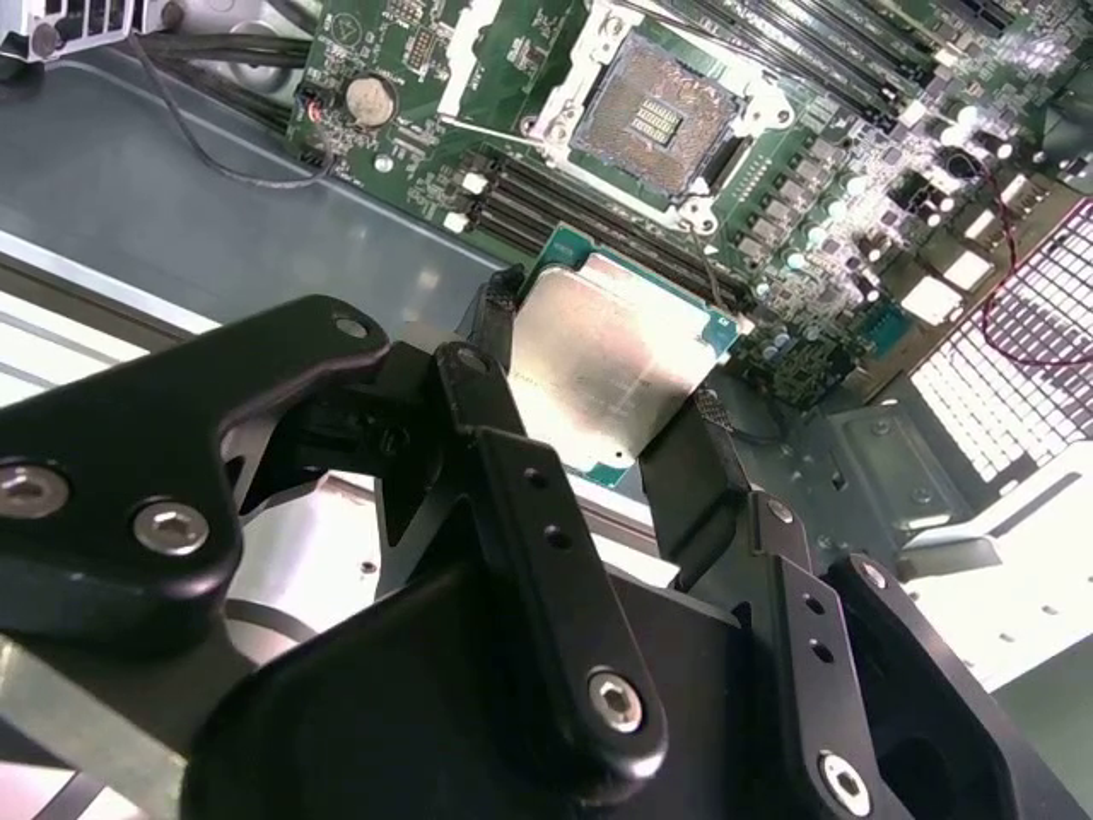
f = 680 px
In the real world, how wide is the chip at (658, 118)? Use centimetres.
5.7 centimetres.

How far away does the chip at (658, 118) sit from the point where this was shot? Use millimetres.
291 millimetres.

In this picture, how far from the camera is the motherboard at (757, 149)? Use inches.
11.8 inches.

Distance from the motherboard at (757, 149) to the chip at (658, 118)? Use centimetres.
4.7 centimetres.

